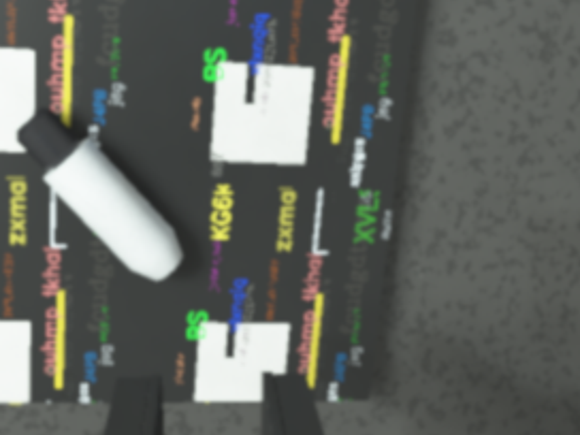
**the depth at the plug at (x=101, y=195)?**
17.4 centimetres.

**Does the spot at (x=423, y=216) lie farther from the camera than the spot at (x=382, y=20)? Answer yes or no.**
Yes.

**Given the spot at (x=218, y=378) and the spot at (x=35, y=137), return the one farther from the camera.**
The spot at (x=218, y=378).

